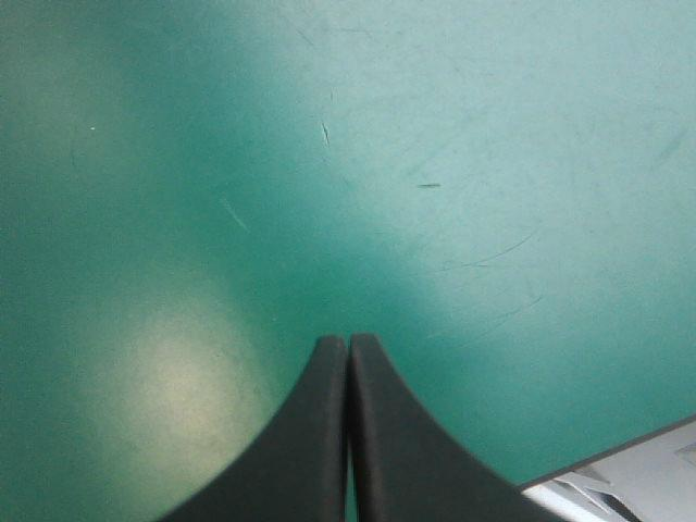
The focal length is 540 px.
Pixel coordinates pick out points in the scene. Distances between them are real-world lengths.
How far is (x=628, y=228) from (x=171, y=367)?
198 mm

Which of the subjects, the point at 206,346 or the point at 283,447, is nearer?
the point at 283,447

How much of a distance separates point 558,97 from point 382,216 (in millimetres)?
89

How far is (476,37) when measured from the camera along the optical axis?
23.1cm

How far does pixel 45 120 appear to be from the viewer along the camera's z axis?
9.50 inches

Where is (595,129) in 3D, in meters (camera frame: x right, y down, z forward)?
(0.104, -0.043, 0.225)

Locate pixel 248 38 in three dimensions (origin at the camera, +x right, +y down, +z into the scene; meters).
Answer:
(-0.042, -0.086, 0.238)

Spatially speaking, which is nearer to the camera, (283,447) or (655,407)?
(283,447)

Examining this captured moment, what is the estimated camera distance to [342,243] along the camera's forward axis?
0.752 ft

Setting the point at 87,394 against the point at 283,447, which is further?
the point at 87,394

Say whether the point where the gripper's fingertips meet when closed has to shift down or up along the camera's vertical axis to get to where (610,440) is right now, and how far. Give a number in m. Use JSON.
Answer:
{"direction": "down", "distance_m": 0.051}

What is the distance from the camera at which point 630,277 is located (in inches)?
8.66

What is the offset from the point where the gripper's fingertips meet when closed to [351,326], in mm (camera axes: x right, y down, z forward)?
(2, 8, 106)

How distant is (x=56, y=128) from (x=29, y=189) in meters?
0.029

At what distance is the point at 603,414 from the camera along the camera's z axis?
21.7cm

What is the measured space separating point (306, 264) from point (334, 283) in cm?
1.4

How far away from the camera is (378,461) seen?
71mm

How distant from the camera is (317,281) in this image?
0.229 metres

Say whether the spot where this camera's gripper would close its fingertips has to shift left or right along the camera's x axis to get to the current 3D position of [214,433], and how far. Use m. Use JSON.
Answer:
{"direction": "left", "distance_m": 0.056}

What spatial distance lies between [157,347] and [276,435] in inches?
6.66

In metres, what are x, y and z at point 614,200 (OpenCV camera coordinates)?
(0.111, -0.014, 0.222)

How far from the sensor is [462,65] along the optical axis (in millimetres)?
230

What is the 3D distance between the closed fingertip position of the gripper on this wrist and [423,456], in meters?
0.049

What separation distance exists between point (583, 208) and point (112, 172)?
0.660 ft

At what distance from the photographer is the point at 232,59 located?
238 mm
